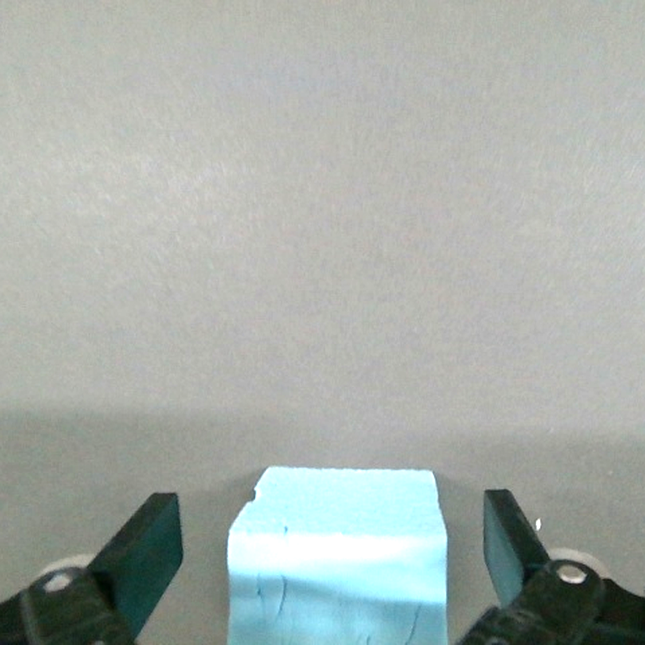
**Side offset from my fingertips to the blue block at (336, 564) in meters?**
The left-right offset of the blue block at (336, 564) with respect to the end effector is 0.002 m to the right.

